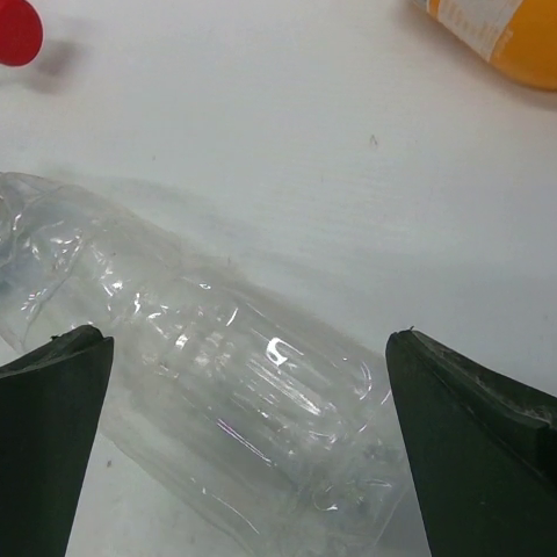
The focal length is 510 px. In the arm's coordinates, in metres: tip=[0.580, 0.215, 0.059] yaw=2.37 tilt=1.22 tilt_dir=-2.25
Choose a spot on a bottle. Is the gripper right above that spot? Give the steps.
Bottle: pixel (250, 411)
Spot straight below the gripper: (276, 361)
Offset right in the image ≈ -0.011 m
Offset up in the image ≈ -0.018 m
Image right, in the arm's axes = (cos(yaw), sin(yaw)) = (cos(2.37), sin(2.37)) = (-0.717, 0.697)
Image up, in the arm's axes = (-sin(yaw), cos(yaw)) = (-0.697, -0.717)
Move = offset right × image right + offset up × image up = -0.011 × (-0.717, 0.697) + (-0.018) × (-0.697, -0.717) = (0.020, 0.005) m
Goal = tip + move = (0.580, 0.215) + (0.020, 0.005) = (0.600, 0.220) m
Distance to move = √(0.020² + 0.005²) = 0.021 m
Lined up (within 0.02 m)? 0.021 ≥ 0.02, so no
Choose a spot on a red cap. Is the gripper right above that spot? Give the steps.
Red cap: pixel (0, 22)
Spot straight below the gripper: (276, 361)
Offset right in the image ≈ -0.118 m
Offset up in the image ≈ 0.154 m
Image right, in the arm's axes = (cos(yaw), sin(yaw)) = (cos(2.37), sin(2.37)) = (-0.717, 0.697)
Image up, in the arm's axes = (-sin(yaw), cos(yaw)) = (-0.697, -0.717)
Move = offset right × image right + offset up × image up = -0.118 × (-0.717, 0.697) + 0.154 × (-0.697, -0.717) = (-0.023, -0.193) m
Goal = tip + move = (0.580, 0.215) + (-0.023, -0.193) = (0.557, 0.022) m
Distance to move = √((-0.023)² + (-0.193)²) = 0.194 m
Lined up (within 0.02 m)? 0.194 ≥ 0.02, so no
